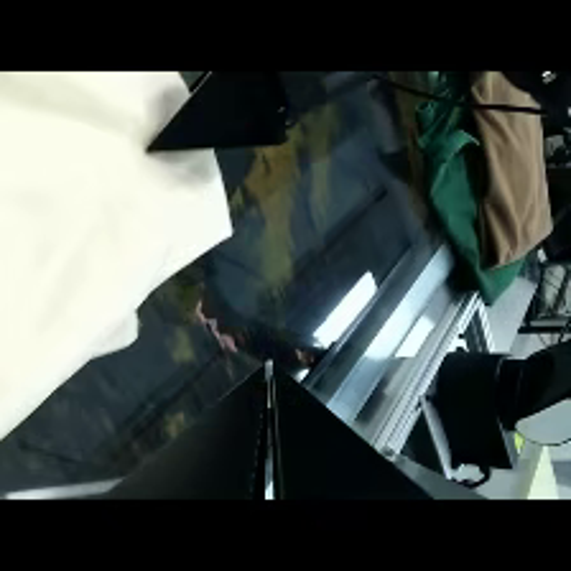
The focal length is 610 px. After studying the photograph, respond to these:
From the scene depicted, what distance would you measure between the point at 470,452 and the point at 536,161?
1.381ft

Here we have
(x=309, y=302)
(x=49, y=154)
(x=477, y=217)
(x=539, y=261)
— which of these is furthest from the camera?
(x=539, y=261)

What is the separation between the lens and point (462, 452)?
749mm

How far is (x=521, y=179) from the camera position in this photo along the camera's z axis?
836 mm

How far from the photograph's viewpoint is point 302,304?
59.1 centimetres

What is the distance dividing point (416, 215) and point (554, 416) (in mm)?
291

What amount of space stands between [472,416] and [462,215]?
0.267 metres

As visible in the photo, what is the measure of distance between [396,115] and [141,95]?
0.413 m

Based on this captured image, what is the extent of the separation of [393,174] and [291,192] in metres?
0.201

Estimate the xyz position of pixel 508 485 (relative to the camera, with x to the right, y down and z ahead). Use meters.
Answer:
(0.373, 0.294, 0.942)

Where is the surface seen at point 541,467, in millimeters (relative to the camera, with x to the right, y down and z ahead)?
(456, 286, 1012)

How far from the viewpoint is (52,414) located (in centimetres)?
38.3

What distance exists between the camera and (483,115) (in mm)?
767

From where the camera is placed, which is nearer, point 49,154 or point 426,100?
point 49,154

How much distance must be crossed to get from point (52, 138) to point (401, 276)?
485 mm

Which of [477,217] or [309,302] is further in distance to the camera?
[477,217]

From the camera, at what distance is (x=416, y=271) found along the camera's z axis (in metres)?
0.767

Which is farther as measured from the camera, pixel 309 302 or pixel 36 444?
pixel 309 302

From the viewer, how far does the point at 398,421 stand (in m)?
0.672

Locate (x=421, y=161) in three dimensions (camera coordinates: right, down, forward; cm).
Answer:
(19.4, -16.6, 76.1)

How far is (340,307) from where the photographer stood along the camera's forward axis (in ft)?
2.099

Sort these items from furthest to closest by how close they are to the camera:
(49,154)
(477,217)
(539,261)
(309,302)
1. (539,261)
2. (477,217)
3. (309,302)
4. (49,154)

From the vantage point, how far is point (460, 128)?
2.493ft
